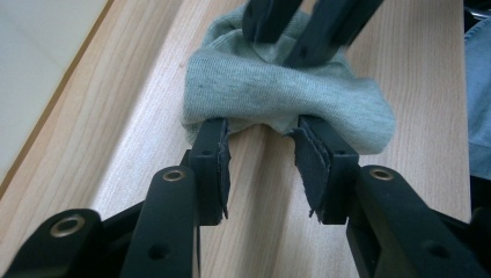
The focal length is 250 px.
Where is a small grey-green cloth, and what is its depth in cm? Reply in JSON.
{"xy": [242, 89], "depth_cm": 8.2}
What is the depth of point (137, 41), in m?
0.15
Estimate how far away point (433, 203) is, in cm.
11.8
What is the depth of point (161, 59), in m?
0.14
